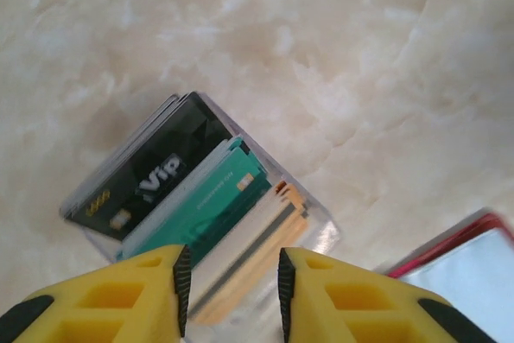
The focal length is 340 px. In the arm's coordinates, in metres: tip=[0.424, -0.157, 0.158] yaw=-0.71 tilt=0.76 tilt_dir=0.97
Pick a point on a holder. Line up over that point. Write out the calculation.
Holder: pixel (471, 252)
Where the gripper would land: (253, 253)
Error right in the image ≈ 0.130 m
Error up in the image ≈ 0.000 m
Image right, in the arm's axes = (cos(yaw), sin(yaw)) = (cos(-0.71), sin(-0.71)) = (0.758, -0.652)
Image up, in the arm's axes = (-sin(yaw), cos(yaw)) = (0.652, 0.758)
Move = error right × image right + error up × image up = 0.130 × (0.758, -0.652) + 0.000 × (0.652, 0.758) = (0.099, -0.085) m
Target = tip + move = (0.424, -0.157) + (0.099, -0.085) = (0.523, -0.242) m
Distance to move = √(0.099² + (-0.085)²) = 0.130 m
Lined up before the move (within 0.02 m)? 0.130 ≥ 0.02, so no
